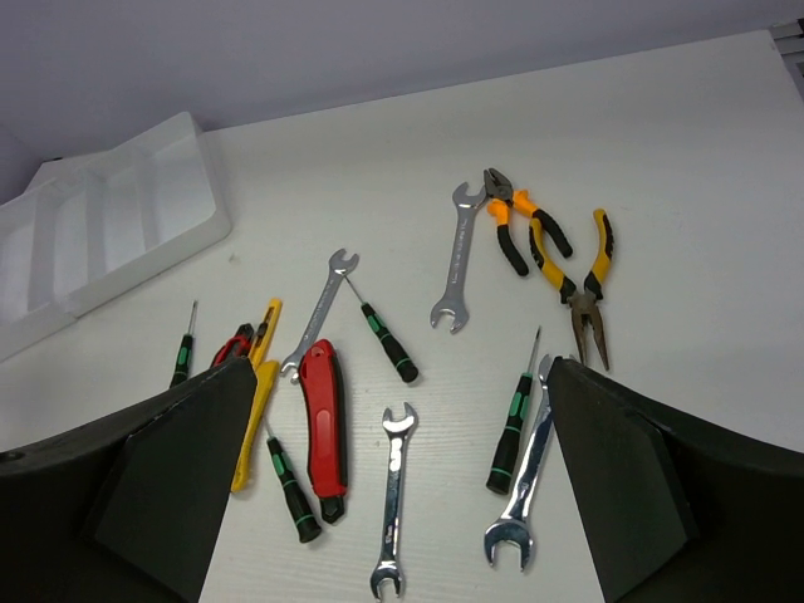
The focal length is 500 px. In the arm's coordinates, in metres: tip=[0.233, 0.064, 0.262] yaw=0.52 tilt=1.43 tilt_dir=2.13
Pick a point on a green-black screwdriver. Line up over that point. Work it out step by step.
Green-black screwdriver: pixel (506, 452)
Spot straight below the gripper: (501, 513)
Error right in the picture ≈ 0.009 m
Error up in the picture ≈ 0.041 m
Picture right, in the arm's axes = (cos(yaw), sin(yaw)) = (cos(0.52), sin(0.52)) = (0.868, 0.497)
Picture up, in the arm's axes = (-sin(yaw), cos(yaw)) = (-0.497, 0.868)
Move = error right × picture right + error up × picture up = 0.009 × (0.868, 0.497) + 0.041 × (-0.497, 0.868) = (-0.013, 0.040) m
Goal = tip + move = (0.233, 0.064) + (-0.013, 0.040) = (0.220, 0.104) m
Distance to move = √((-0.013)² + 0.040²) = 0.042 m
Already lined up (within 0.02 m)? 0.042 ≥ 0.02, so no
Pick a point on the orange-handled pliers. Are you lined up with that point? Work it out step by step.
Orange-handled pliers: pixel (504, 197)
Spot straight below the gripper: (501, 513)
Error right in the picture ≈ 0.034 m
Error up in the picture ≈ 0.301 m
Picture right, in the arm's axes = (cos(yaw), sin(yaw)) = (cos(0.52), sin(0.52)) = (0.868, 0.497)
Picture up, in the arm's axes = (-sin(yaw), cos(yaw)) = (-0.497, 0.868)
Move = error right × picture right + error up × picture up = 0.034 × (0.868, 0.497) + 0.301 × (-0.497, 0.868) = (-0.120, 0.278) m
Goal = tip + move = (0.233, 0.064) + (-0.120, 0.278) = (0.113, 0.342) m
Distance to move = √((-0.120)² + 0.278²) = 0.303 m
Lined up (within 0.02 m)? 0.303 ≥ 0.02, so no
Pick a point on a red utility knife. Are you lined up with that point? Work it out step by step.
Red utility knife: pixel (319, 371)
Spot straight below the gripper: (501, 513)
Error right in the picture ≈ -0.148 m
Error up in the picture ≈ 0.123 m
Picture right, in the arm's axes = (cos(yaw), sin(yaw)) = (cos(0.52), sin(0.52)) = (0.868, 0.497)
Picture up, in the arm's axes = (-sin(yaw), cos(yaw)) = (-0.497, 0.868)
Move = error right × picture right + error up × picture up = -0.148 × (0.868, 0.497) + 0.123 × (-0.497, 0.868) = (-0.190, 0.033) m
Goal = tip + move = (0.233, 0.064) + (-0.190, 0.033) = (0.043, 0.097) m
Distance to move = √((-0.190)² + 0.033²) = 0.193 m
Lined up (within 0.02 m)? 0.193 ≥ 0.02, so no
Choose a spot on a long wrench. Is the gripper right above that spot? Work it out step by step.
Long wrench: pixel (342, 266)
Spot straight below the gripper: (501, 513)
Error right in the picture ≈ -0.143 m
Error up in the picture ≈ 0.253 m
Picture right, in the arm's axes = (cos(yaw), sin(yaw)) = (cos(0.52), sin(0.52)) = (0.868, 0.497)
Picture up, in the arm's axes = (-sin(yaw), cos(yaw)) = (-0.497, 0.868)
Move = error right × picture right + error up × picture up = -0.143 × (0.868, 0.497) + 0.253 × (-0.497, 0.868) = (-0.250, 0.149) m
Goal = tip + move = (0.233, 0.064) + (-0.250, 0.149) = (-0.017, 0.213) m
Distance to move = √((-0.250)² + 0.149²) = 0.291 m
Lined up (within 0.02 m)? 0.291 ≥ 0.02, so no
